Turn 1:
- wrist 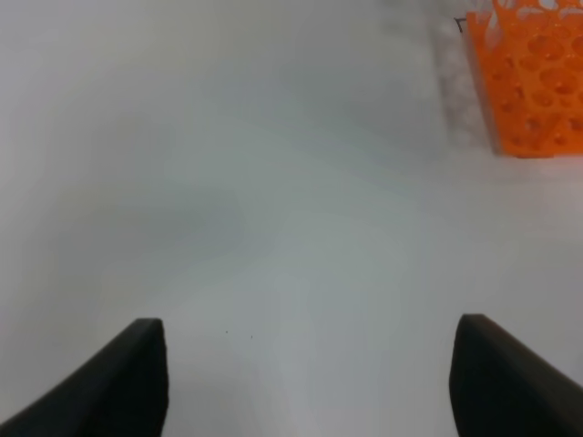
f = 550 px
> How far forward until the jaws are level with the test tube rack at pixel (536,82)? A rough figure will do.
roughly 33 centimeters
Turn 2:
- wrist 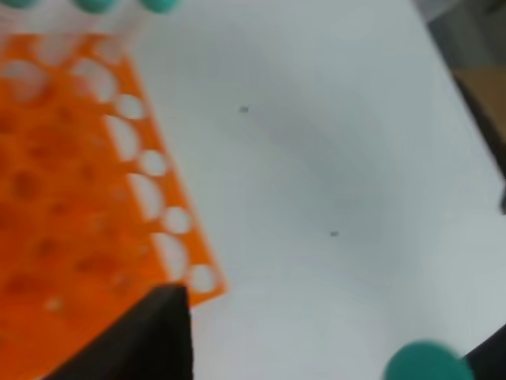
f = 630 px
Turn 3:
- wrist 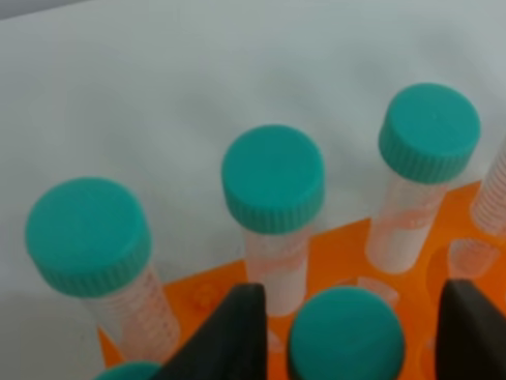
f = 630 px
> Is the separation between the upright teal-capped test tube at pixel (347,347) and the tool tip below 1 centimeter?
no
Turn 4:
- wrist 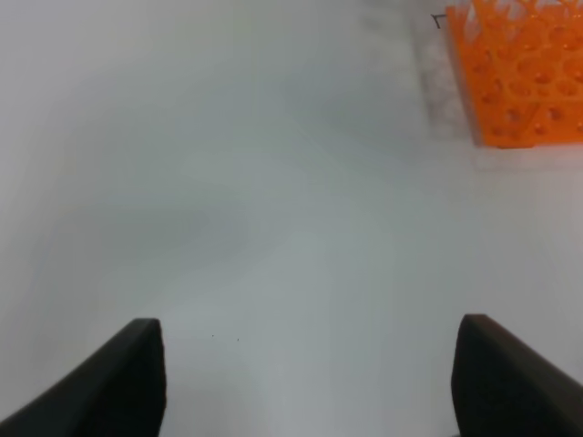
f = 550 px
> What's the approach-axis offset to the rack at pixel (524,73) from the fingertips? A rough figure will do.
roughly 34 centimeters
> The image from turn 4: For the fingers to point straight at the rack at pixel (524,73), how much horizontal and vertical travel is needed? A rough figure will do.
18 centimeters right, 1 centimeter up
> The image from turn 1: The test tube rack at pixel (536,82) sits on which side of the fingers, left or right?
right
